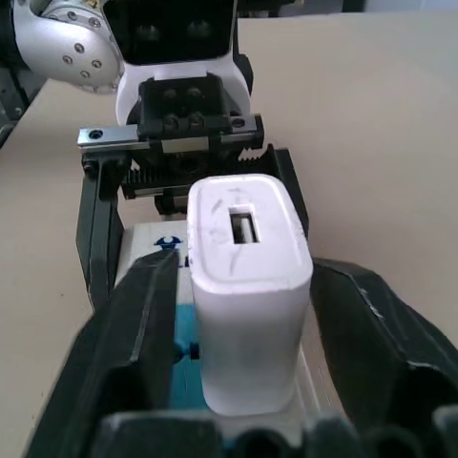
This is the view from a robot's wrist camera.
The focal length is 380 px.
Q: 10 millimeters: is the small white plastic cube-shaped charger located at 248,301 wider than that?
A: Yes
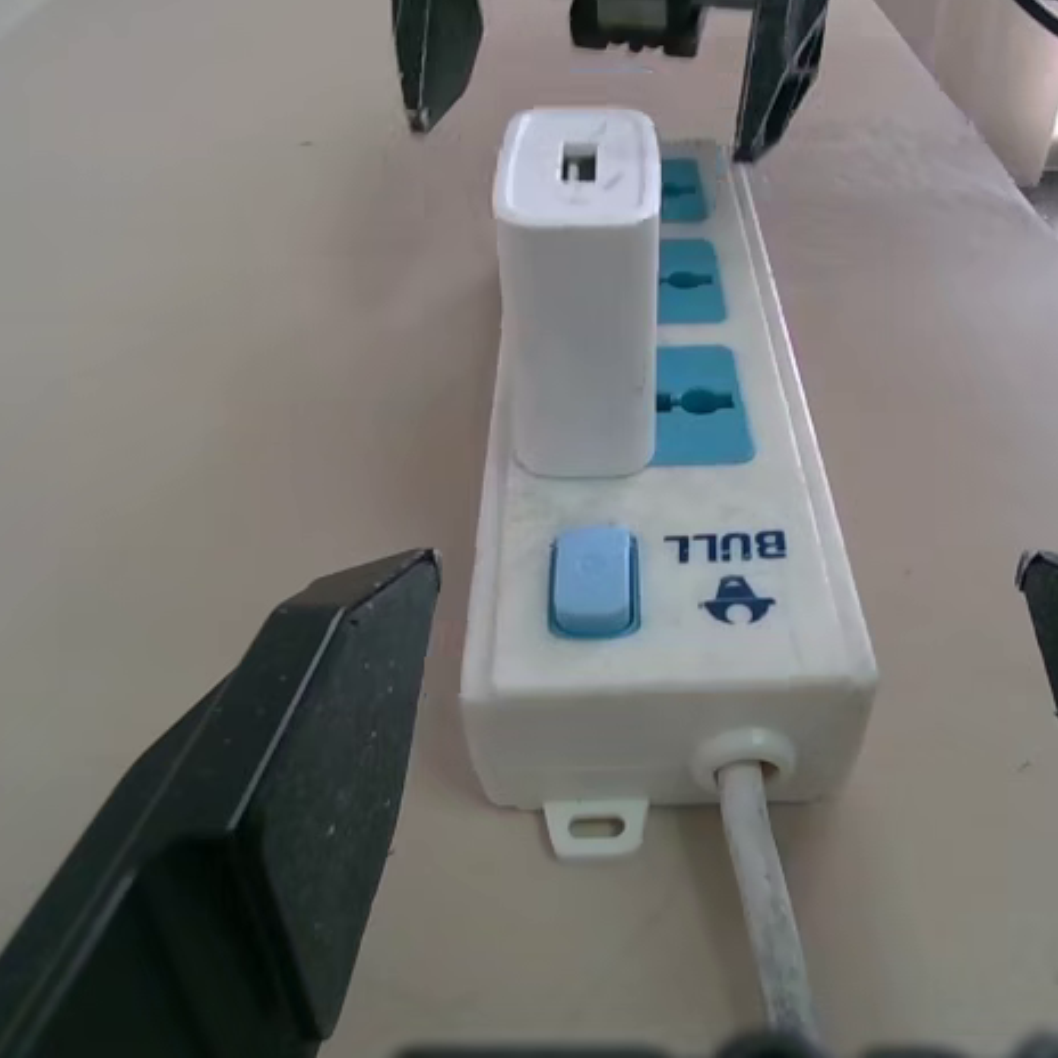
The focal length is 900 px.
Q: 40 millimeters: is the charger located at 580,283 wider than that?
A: No
